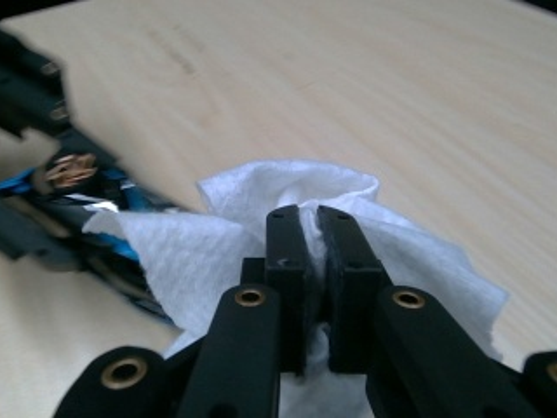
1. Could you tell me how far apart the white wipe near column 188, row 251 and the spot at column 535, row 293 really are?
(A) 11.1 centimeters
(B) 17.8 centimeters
B
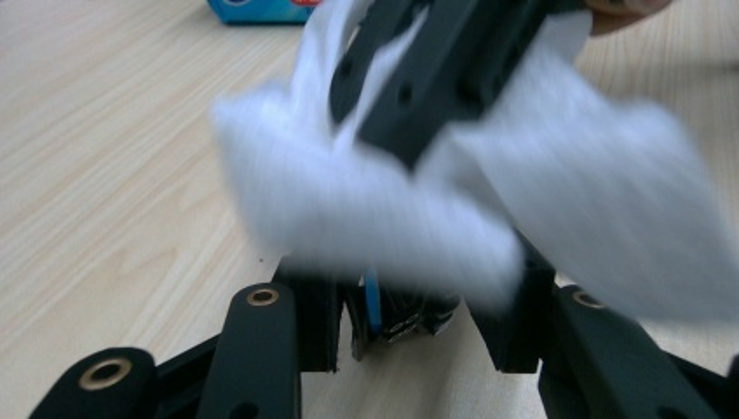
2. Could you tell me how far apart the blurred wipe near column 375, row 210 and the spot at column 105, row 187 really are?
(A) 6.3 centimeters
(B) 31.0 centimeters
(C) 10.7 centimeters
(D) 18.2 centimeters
D
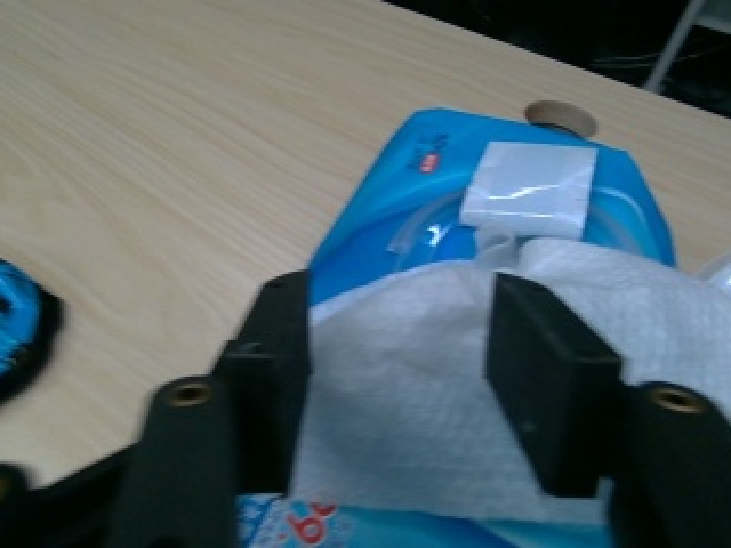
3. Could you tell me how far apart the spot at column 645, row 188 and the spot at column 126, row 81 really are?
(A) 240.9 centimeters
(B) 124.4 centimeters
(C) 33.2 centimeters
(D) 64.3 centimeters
C
